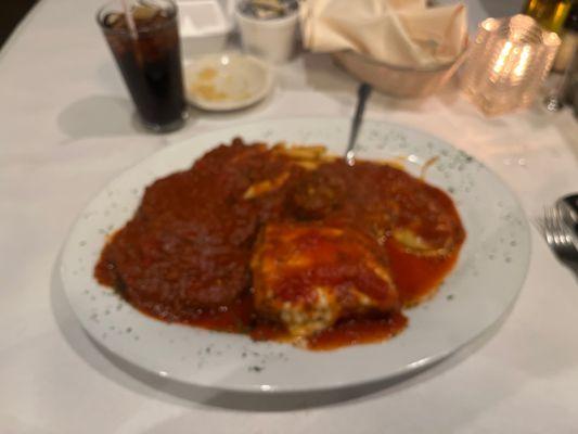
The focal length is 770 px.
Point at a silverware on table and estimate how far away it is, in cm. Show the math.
Location: (357, 122)
Edge pixels: (348, 165), (365, 83)
Apparent size = sqrt((365 - 348)^2 + (165 - 83)^2) = 84 px
Actual size: about 8.2 cm
Depth = focal length * actual size / apparent size = 770 * 8.2 / 84 = 75.2 cm
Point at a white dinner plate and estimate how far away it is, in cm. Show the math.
Location: (285, 361)
Edge pixels: (71, 300), (529, 244)
Apparent size = sqrt((529 - 71)^2 + (300 - 244)^2) = 461 px
Actual size: about 34.7 cm
Depth = focal length * actual size / apparent size = 770 * 34.7 / 461 = 58.0 cm
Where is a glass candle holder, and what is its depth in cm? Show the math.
Location: (508, 63)
Edge pixels: (477, 105), (537, 23)
Apparent size = sqrt((537 - 477)^2 + (105 - 23)^2) = 102 px
Actual size: about 9.9 cm
Depth = focal length * actual size / apparent size = 770 * 9.9 / 102 = 74.7 cm
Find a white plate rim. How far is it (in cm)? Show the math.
Location: (320, 386)
Edge pixels: (63, 263), (525, 269)
Apparent size = sqrt((525 - 63)^2 + (269 - 263)^2) = 462 px
Actual size: about 32.4 cm
Depth = focal length * actual size / apparent size = 770 * 32.4 / 462 = 54.0 cm
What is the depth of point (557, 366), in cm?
56.6
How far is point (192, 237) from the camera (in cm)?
61.2
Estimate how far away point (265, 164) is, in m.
0.681
